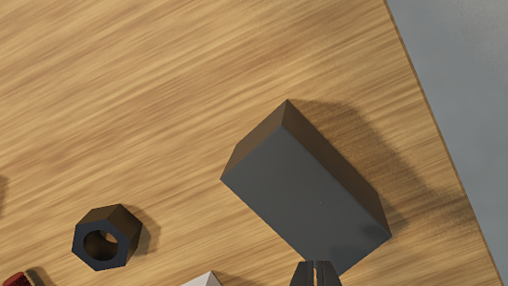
Question: Is the gripper lined up with the box located at (306, 191) to within 3.1 centimeters?
Answer: yes

Question: In the end effector's frame, what displacement reaches the surface at (174, 13) (centimetres)? Just the number. Positive means right and down and forward.
Answer: (-7.3, -9.4, +7.6)

Question: distance from camera to the nut (centimetres)? Just the number.
Answer: 23.5

Question: How far in the gripper's pointing direction does the box located at (306, 191) lie beyond the fingertips (centimetres)? Just the number.
Answer: 3.1

Question: Where's the nut relative to the claw, left or right?
Answer: left

